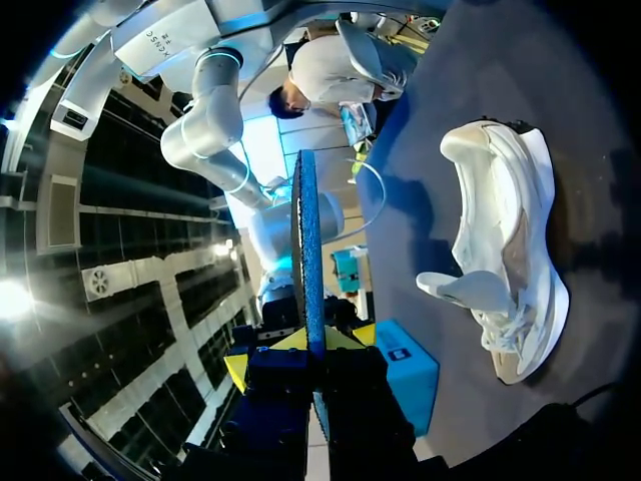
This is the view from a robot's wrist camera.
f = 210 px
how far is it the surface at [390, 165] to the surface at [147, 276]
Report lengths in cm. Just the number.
460.8
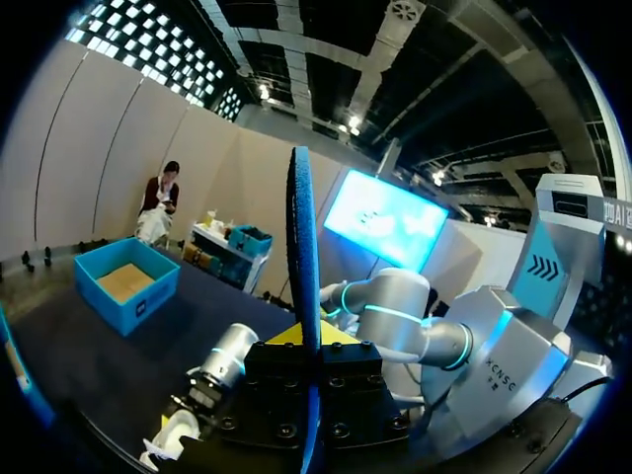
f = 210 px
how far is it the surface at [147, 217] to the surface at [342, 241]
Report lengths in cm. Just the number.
208.6
